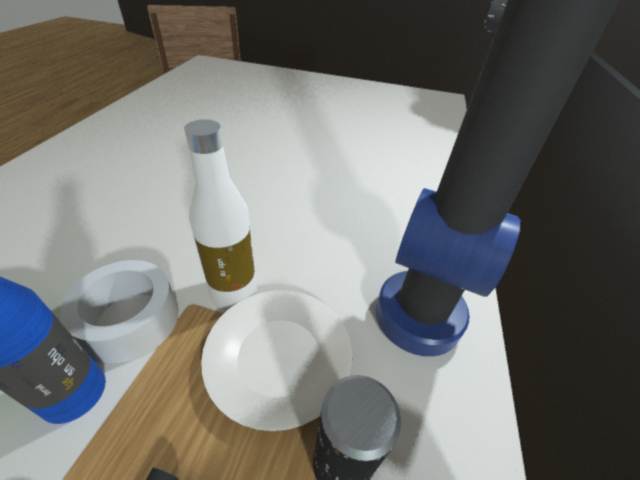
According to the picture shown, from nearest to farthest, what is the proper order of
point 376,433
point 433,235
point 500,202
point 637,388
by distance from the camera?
point 376,433
point 500,202
point 433,235
point 637,388

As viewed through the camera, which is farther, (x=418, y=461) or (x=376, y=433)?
(x=418, y=461)

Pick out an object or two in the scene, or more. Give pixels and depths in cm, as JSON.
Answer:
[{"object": "plate", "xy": [275, 359], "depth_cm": 38.1}, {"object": "can", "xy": [355, 429], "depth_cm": 21.5}, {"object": "bottle", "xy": [219, 219], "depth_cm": 32.9}]

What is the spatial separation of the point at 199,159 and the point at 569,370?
69.3 centimetres

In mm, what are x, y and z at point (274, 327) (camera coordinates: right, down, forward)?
(-55, 106, 410)

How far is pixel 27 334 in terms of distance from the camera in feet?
0.825

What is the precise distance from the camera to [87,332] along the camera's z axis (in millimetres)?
344

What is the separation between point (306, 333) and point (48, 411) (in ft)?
0.831

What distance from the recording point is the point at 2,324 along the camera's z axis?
237mm

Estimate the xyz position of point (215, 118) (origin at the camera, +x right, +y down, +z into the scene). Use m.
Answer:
(-0.249, -0.290, 0.808)

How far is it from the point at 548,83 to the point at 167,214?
0.521 metres

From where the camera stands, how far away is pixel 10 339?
0.242 metres

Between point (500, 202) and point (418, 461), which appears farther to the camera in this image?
point (418, 461)

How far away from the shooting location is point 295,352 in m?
0.388

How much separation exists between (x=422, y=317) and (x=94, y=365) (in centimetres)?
34.7

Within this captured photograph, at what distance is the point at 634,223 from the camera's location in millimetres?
524

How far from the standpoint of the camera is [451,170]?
292 millimetres

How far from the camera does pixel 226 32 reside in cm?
179.7
